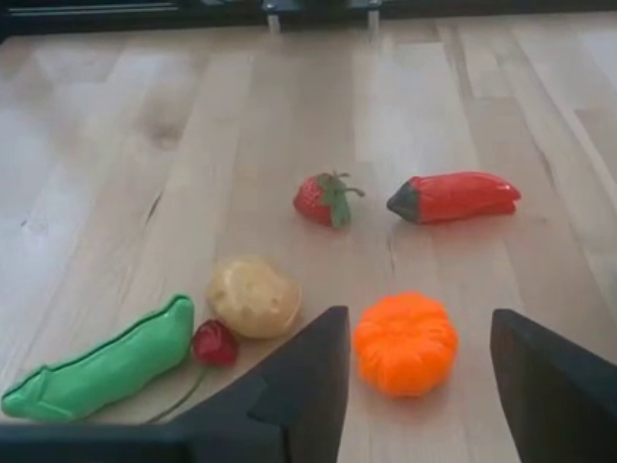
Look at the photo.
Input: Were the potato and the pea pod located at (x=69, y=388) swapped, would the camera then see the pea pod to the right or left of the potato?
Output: right
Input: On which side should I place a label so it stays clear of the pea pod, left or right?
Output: right
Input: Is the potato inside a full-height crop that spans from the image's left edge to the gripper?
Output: yes
